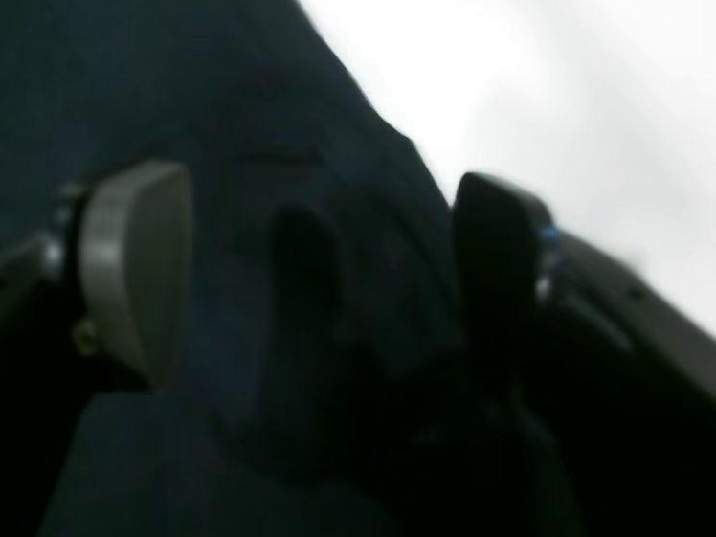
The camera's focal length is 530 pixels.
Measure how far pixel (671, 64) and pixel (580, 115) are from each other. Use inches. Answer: 1.3
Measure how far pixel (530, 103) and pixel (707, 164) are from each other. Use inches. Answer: 2.5
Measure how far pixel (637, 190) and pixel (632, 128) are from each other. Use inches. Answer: 0.9
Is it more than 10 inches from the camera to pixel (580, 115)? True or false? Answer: False
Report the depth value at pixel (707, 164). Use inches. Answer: 7.5
